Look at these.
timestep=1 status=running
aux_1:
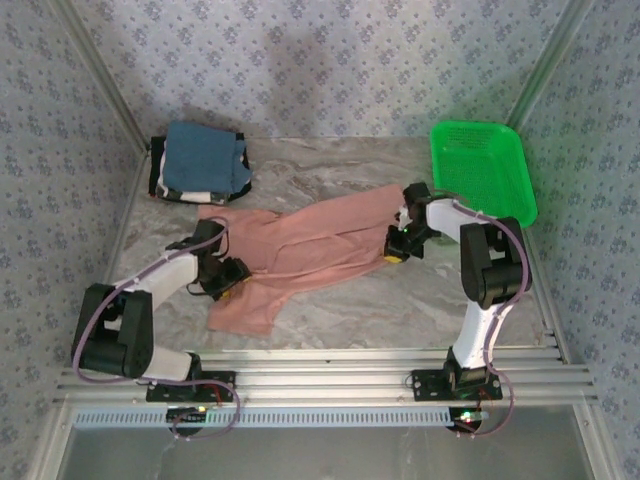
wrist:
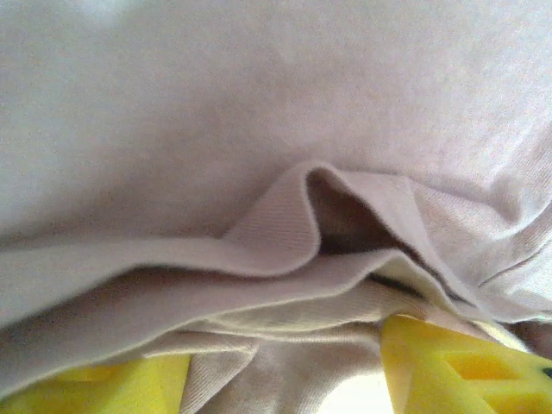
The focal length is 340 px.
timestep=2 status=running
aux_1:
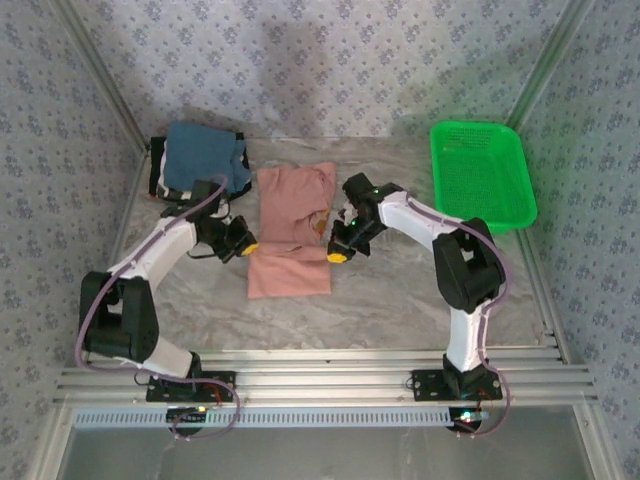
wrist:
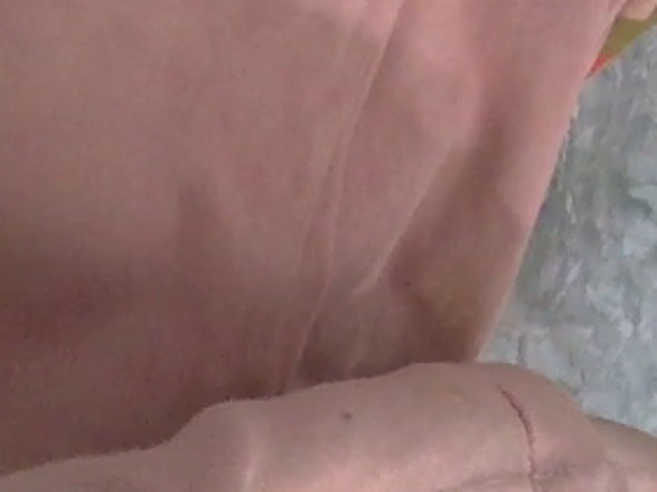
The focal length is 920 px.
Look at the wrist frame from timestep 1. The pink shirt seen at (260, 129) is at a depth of 0.081 m.
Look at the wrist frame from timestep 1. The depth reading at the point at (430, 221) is 0.106 m.
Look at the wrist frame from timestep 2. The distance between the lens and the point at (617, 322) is 0.365 m.
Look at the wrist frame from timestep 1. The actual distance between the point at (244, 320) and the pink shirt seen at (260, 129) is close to 0.043 m.
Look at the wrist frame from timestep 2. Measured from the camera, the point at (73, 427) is 0.182 m away.
